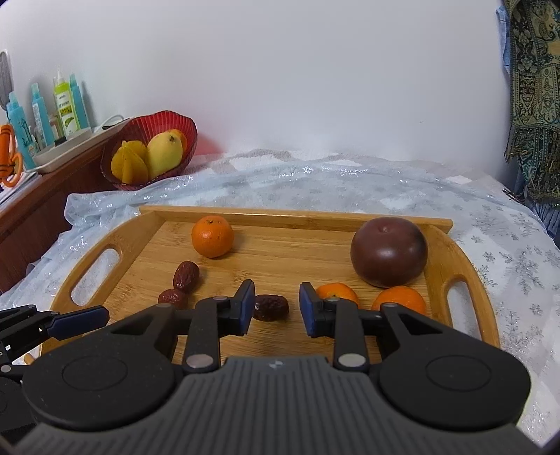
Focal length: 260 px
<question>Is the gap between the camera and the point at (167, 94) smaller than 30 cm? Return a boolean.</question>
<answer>False</answer>
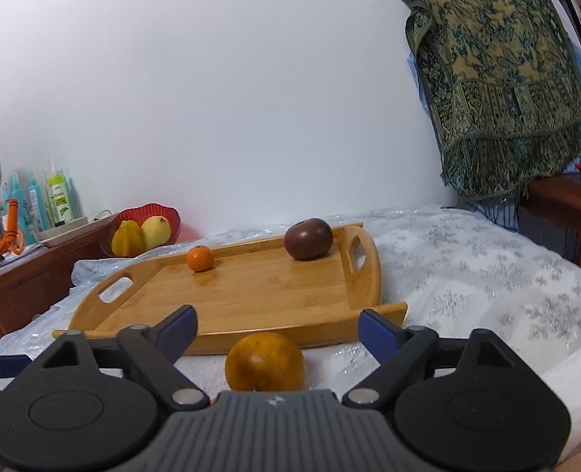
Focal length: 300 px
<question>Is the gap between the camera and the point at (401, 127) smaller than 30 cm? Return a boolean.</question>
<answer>False</answer>
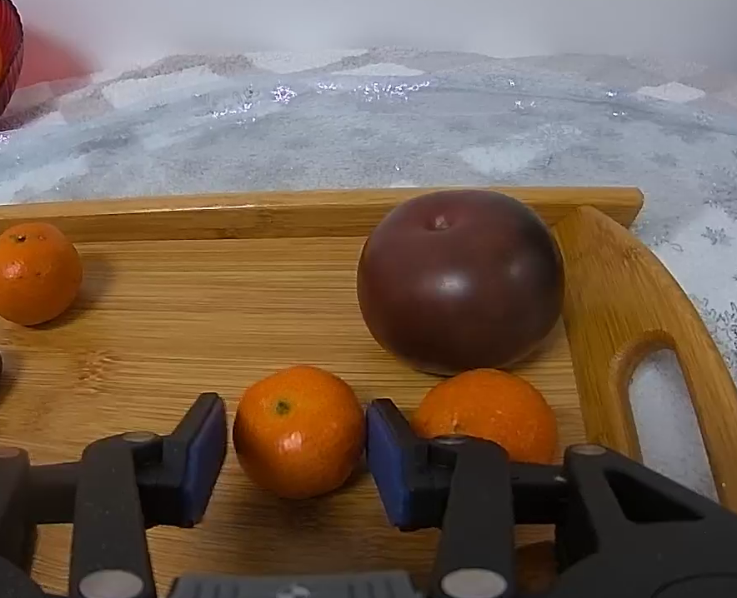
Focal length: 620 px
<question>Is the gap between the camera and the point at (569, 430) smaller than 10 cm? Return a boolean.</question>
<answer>False</answer>
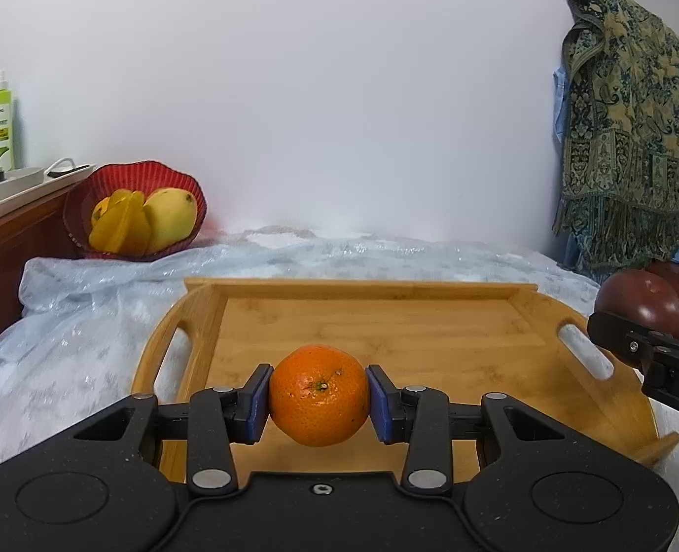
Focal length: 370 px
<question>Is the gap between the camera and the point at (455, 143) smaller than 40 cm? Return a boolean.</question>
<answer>False</answer>
